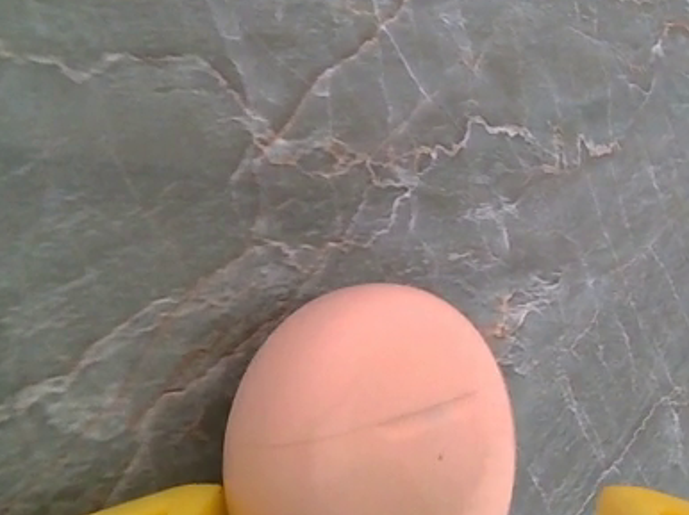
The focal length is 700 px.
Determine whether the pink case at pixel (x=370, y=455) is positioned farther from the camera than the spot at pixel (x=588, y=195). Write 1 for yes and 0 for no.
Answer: 0
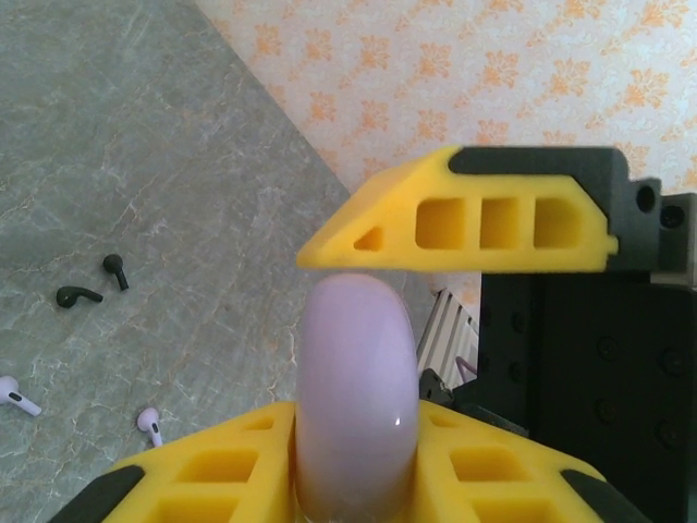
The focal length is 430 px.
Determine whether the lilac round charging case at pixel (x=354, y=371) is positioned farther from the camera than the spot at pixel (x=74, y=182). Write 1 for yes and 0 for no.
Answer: 0
